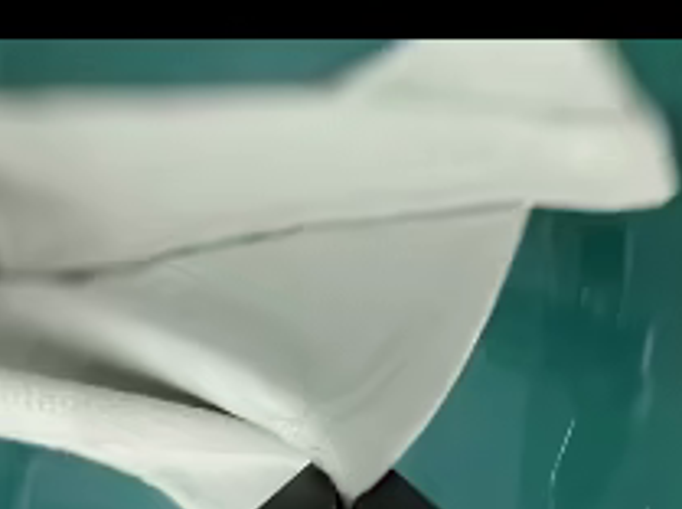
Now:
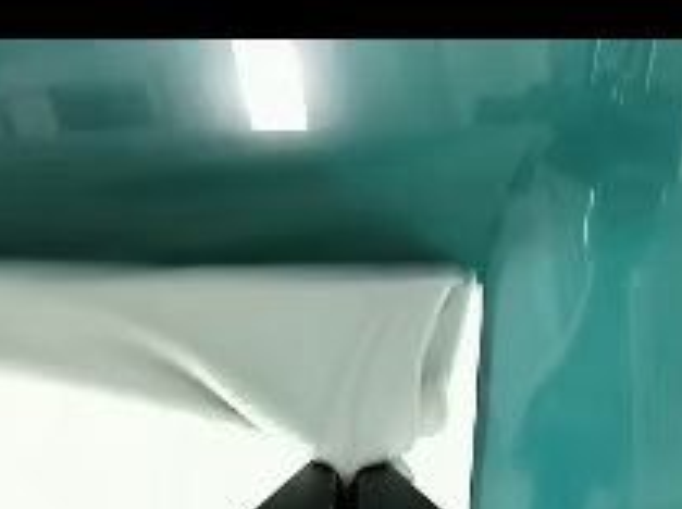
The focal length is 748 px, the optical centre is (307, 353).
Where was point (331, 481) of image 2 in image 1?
on the gripper
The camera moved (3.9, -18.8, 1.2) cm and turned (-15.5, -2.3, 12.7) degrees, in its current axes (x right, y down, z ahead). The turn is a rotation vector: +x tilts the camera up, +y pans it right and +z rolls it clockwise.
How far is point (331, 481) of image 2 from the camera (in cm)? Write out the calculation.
Same point in image 1: it moves with the camera, so can't triangulate
Estimated depth ≈ 14.4 cm
